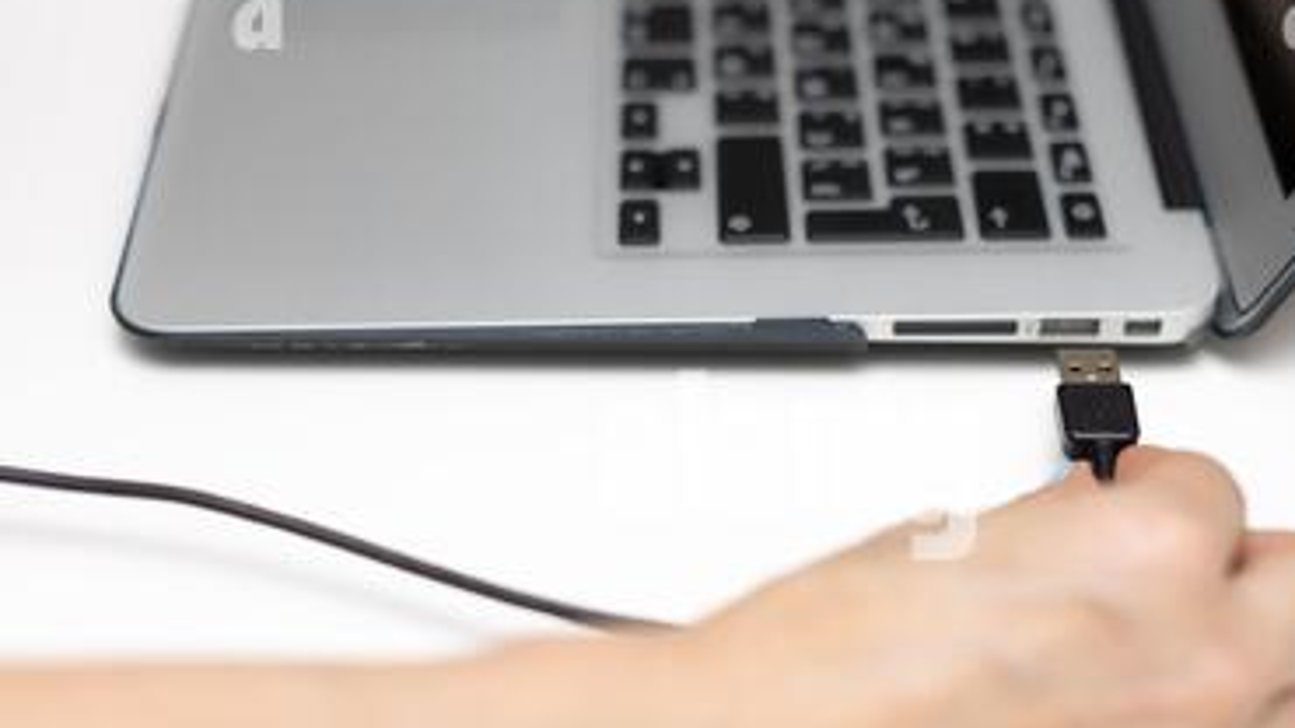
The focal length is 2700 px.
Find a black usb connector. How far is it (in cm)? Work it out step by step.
Position in the image: (1097, 411)
Opposite edges: (1086, 351), (1107, 481)
Apparent size = √((1107 - 1086)² + (481 - 351)²) = 132 px
Physical size ≈ 2.5 cm
Depth = focal length × physical size / apparent size = 2700 × 2.5 / 132 = 51.1 cm
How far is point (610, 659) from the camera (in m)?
0.43
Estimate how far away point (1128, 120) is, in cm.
56.5
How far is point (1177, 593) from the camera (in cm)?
44.8
